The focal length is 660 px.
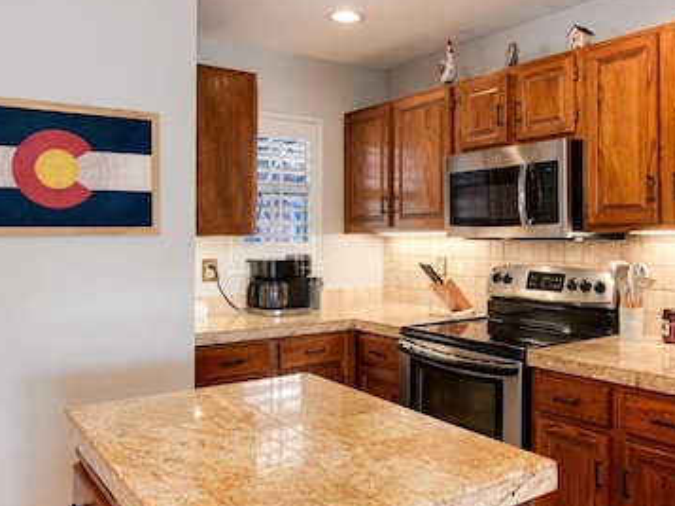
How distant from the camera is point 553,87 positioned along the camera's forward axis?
9.01 ft

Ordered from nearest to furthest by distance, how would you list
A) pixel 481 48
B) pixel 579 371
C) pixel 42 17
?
pixel 579 371 < pixel 42 17 < pixel 481 48

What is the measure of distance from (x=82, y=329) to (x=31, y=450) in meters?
0.49

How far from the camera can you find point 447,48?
3525 millimetres

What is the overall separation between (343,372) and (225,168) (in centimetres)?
120

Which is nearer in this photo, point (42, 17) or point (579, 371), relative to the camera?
point (579, 371)

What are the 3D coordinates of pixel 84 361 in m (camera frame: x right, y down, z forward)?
(-0.99, 0.43, 2.73)

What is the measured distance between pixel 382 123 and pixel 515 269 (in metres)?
1.18

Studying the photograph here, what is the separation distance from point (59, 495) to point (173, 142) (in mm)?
1479

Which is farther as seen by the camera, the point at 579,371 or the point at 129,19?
the point at 129,19

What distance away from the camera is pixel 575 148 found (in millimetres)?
2636

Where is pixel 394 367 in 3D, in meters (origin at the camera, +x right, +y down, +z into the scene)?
(0.29, 0.56, 3.21)

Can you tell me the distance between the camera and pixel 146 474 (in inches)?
47.4

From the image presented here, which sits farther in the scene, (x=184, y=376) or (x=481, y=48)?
(x=481, y=48)

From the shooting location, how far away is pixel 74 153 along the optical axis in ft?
8.81

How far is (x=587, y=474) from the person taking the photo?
2.22 metres

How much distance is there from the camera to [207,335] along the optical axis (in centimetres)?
302

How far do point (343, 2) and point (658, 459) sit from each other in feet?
7.72

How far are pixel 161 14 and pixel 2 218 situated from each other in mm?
1045

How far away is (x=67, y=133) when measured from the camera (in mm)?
2674

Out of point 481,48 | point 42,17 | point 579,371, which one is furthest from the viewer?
point 481,48

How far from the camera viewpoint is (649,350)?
93.3 inches

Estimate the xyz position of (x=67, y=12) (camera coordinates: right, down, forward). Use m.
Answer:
(-1.03, -0.93, 2.69)
